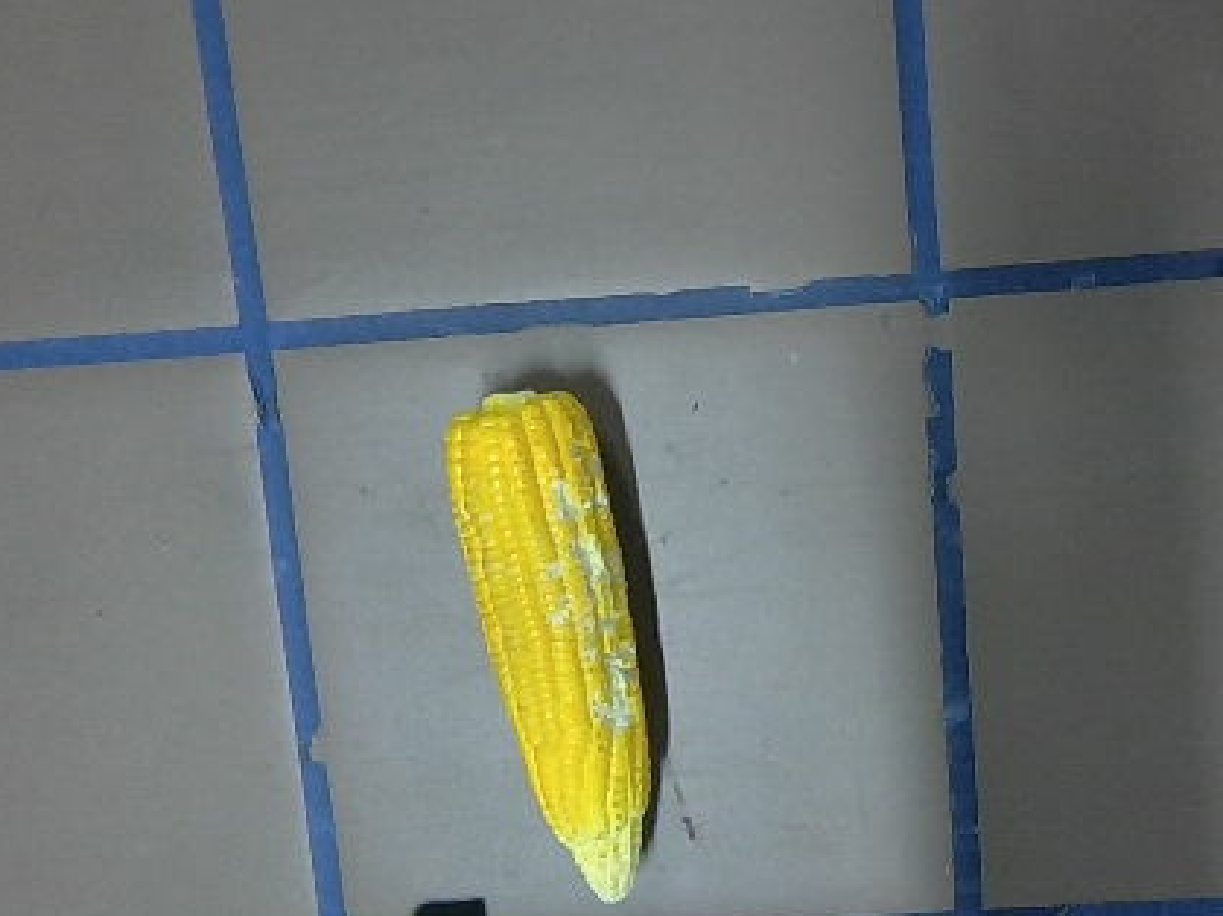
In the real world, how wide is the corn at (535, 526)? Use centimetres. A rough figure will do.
It's about 5 cm across.
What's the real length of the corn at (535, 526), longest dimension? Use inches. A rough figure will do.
I'd guess 7 in.
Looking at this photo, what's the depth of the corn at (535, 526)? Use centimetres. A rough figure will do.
It's about 44 cm away.
